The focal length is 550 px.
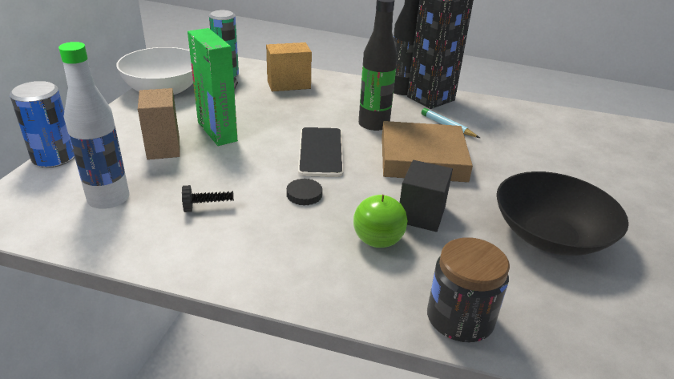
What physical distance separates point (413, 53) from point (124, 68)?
1.903 ft

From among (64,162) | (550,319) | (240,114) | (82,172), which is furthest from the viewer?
(240,114)

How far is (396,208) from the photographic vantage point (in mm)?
715

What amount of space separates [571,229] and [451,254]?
0.954ft

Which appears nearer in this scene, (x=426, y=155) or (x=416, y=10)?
(x=426, y=155)

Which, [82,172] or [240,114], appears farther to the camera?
[240,114]

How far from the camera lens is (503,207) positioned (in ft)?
2.577

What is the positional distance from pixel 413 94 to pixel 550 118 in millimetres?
275

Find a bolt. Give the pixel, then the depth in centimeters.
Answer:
[202,197], 78.3 centimeters

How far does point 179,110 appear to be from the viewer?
1048mm

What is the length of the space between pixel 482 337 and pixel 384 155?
0.368 metres

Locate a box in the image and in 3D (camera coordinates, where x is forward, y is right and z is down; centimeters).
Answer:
[159, 123], at (86.7, -28.3, -10.4)

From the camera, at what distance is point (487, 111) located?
1.100 m

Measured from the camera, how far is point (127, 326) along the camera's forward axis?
1.514 metres

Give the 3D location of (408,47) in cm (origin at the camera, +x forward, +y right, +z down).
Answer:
(108.7, 14.2, -28.2)

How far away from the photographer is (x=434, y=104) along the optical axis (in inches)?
43.23

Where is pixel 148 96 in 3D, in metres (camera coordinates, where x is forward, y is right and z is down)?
(0.880, -0.304, -0.150)

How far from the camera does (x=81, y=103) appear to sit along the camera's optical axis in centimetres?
70.2

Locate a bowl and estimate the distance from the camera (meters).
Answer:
(157, 68), 1.153 meters

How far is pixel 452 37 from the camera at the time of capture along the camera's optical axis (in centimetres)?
103.1

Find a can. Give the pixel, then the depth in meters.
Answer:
[42,123], 0.822 meters
